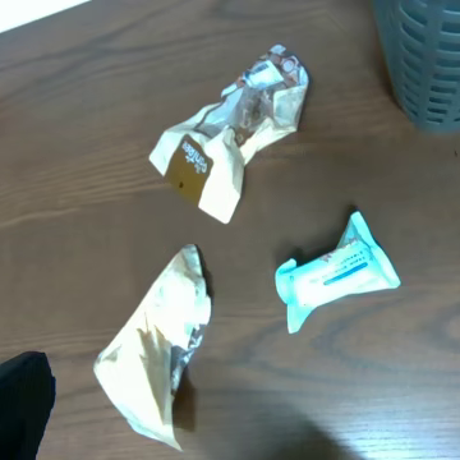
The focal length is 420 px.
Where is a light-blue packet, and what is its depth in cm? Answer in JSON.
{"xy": [354, 270], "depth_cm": 41.2}
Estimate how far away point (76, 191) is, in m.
0.574
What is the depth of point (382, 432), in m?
0.409
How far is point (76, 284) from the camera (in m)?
0.540
